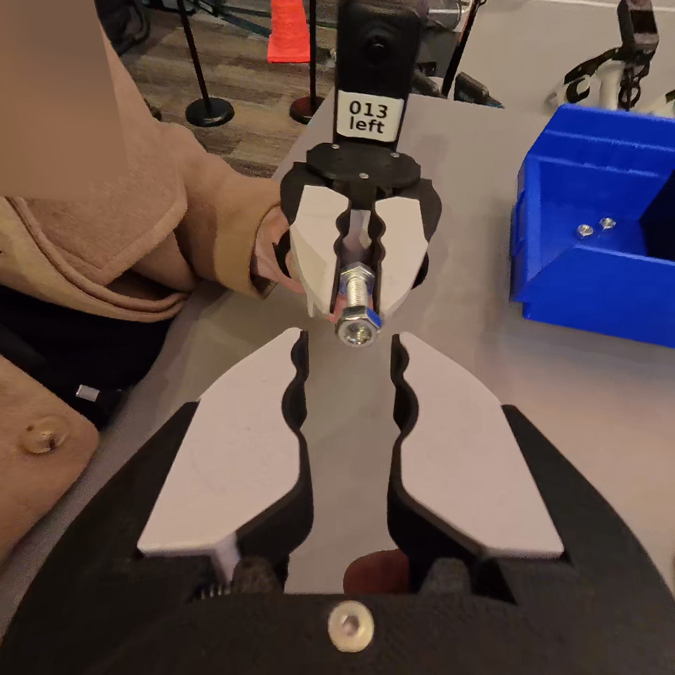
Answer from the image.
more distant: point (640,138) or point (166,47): point (166,47)
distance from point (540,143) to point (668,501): 36.4 cm
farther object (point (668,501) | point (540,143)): point (540,143)
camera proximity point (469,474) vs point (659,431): point (469,474)
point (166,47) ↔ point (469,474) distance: 329.0 cm
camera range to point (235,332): 36.1 cm
